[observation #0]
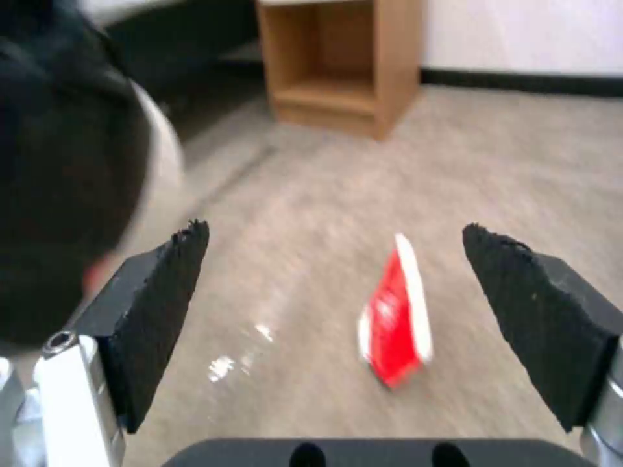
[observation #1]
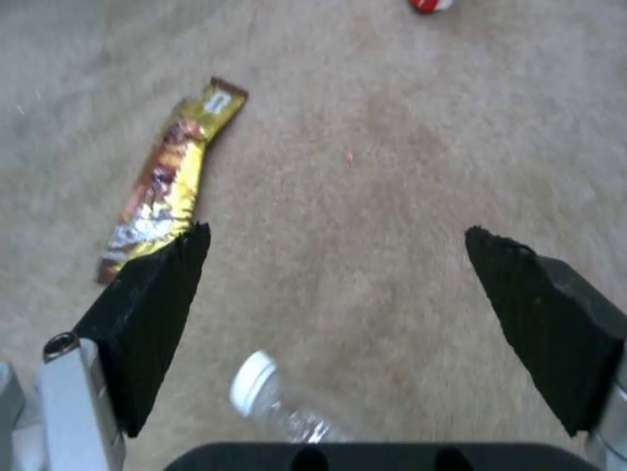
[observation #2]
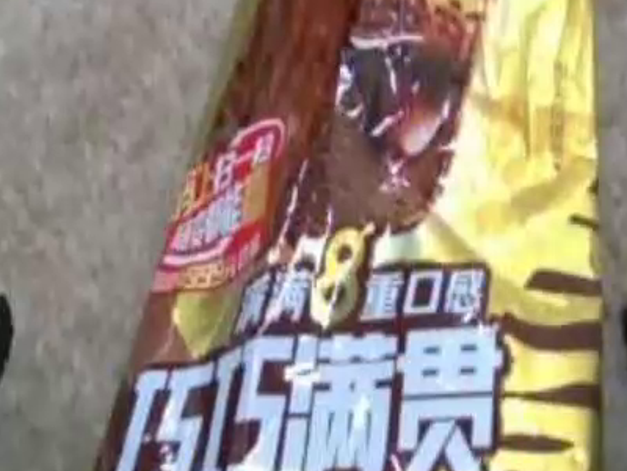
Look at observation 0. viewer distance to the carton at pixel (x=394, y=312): 41.9 cm
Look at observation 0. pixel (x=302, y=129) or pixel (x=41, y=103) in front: pixel (x=41, y=103)
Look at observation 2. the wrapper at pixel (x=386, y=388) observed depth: 10.0 cm
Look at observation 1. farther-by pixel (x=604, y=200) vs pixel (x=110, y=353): 24.0 cm
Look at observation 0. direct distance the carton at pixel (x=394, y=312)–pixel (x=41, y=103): 38.3 cm
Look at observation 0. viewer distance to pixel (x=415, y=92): 106.1 cm
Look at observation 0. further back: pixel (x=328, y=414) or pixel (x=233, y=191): pixel (x=233, y=191)
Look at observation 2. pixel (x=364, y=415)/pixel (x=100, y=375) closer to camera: pixel (x=364, y=415)
